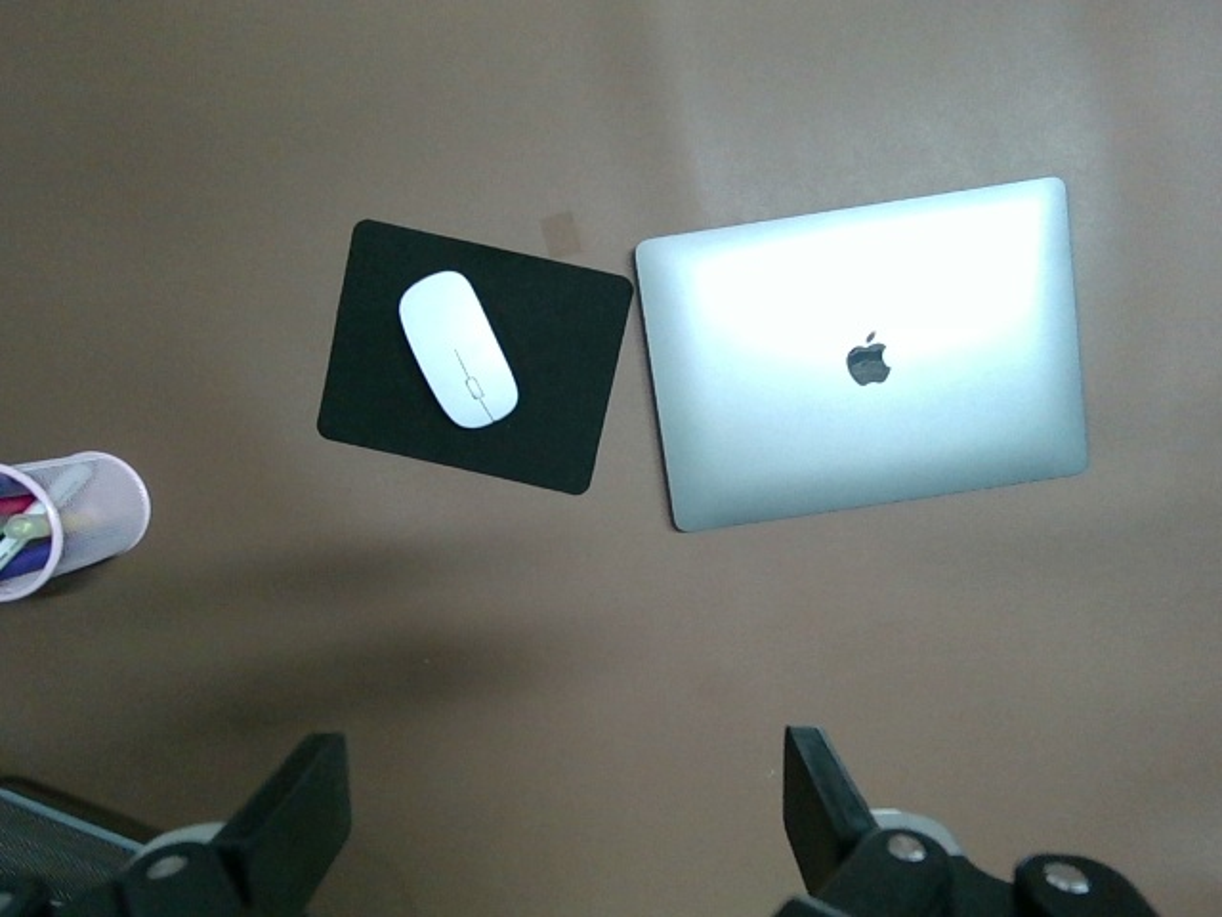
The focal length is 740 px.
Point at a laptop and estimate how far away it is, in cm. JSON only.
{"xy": [871, 354], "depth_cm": 52.5}
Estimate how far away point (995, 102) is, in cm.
50.8
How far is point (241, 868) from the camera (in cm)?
11.0
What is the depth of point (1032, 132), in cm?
51.0
